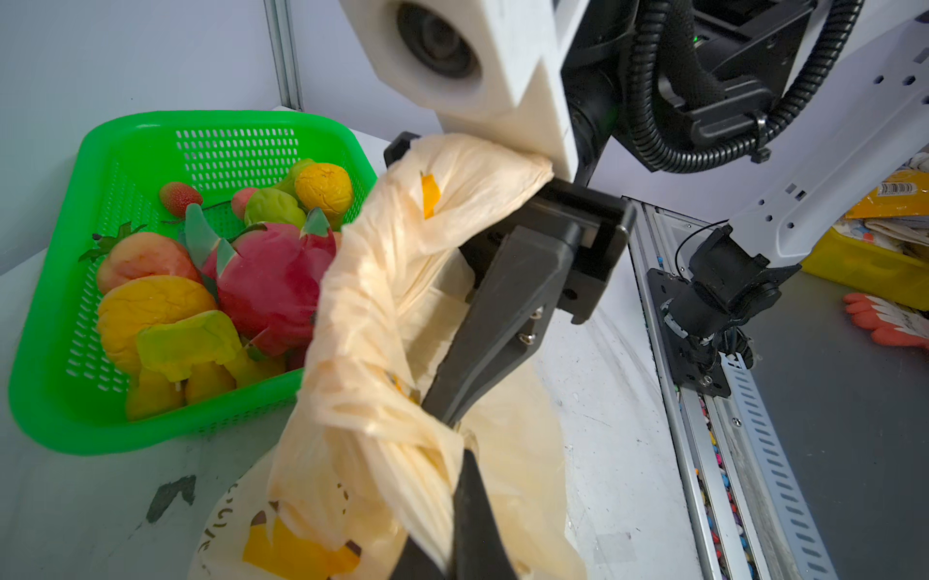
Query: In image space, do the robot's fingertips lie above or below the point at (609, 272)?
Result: The robot's fingertips appear below the point at (609, 272) in the frame.
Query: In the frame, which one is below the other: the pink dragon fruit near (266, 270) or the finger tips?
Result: In the frame, the finger tips are below the pink dragon fruit near (266, 270).
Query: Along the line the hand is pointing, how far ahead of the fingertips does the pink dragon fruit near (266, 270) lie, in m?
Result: 0.155m forward.
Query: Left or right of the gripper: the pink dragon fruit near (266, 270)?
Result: The pink dragon fruit near (266, 270)? left.
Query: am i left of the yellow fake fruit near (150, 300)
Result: no
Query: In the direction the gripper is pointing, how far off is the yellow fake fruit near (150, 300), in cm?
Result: The yellow fake fruit near (150, 300) is 12.4cm ahead.
